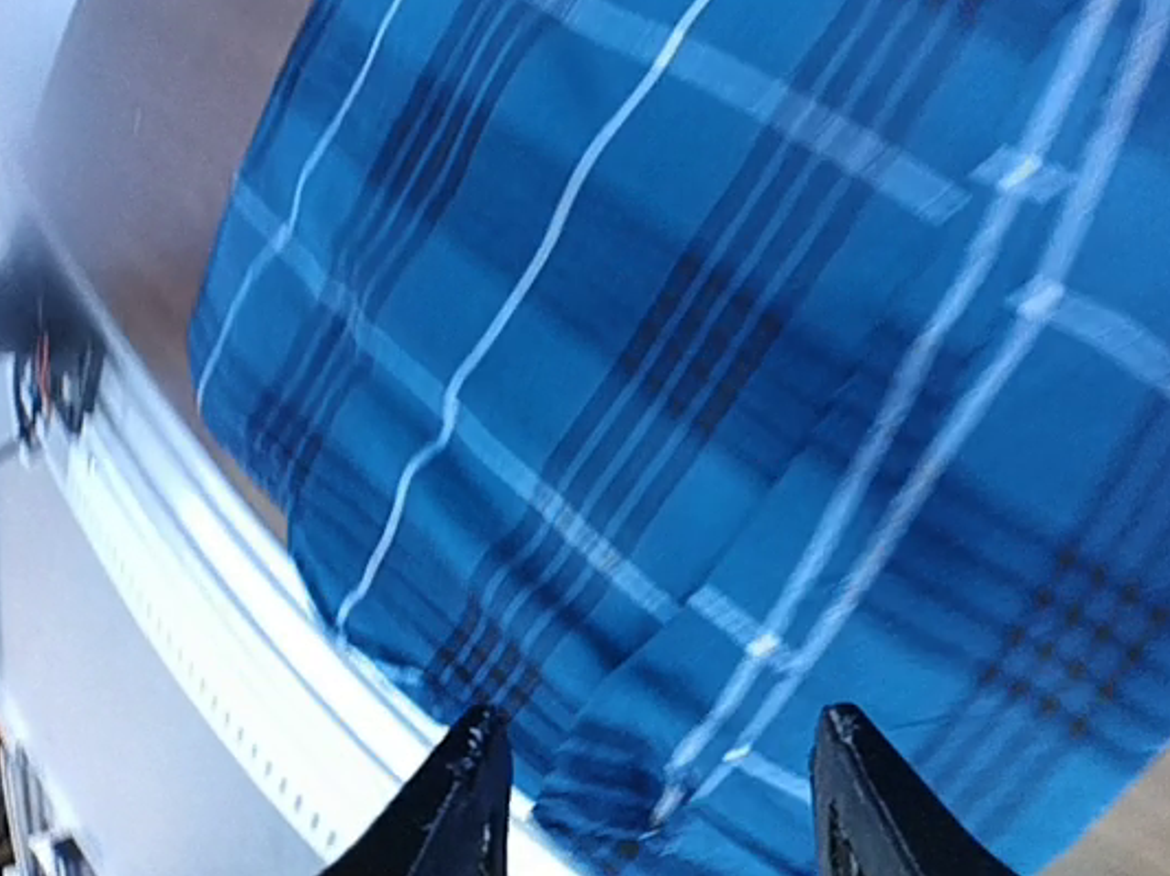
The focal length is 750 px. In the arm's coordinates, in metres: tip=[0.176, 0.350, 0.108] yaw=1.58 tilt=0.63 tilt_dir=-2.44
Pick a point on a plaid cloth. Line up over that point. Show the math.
Plaid cloth: pixel (773, 293)
Spot straight below the gripper: (811, 594)
Error right in the image ~ -0.009 m
Error up in the image ~ 0.072 m
Image right, in the arm's axes = (cos(yaw), sin(yaw)) = (cos(1.58), sin(1.58)) = (-0.009, 1.000)
Image up, in the arm's axes = (-sin(yaw), cos(yaw)) = (-1.000, -0.009)
Move = error right * image right + error up * image up = -0.009 * (-0.009, 1.000) + 0.072 * (-1.000, -0.009) = (-0.072, -0.010) m
Target = tip + move = (0.176, 0.350) + (-0.072, -0.010) = (0.104, 0.340) m
Distance to move = sqrt((-0.072)**2 + (-0.010)**2) = 0.073 m
Lined up to begin with (within 0.02 m)? 0.073 >= 0.02, so no
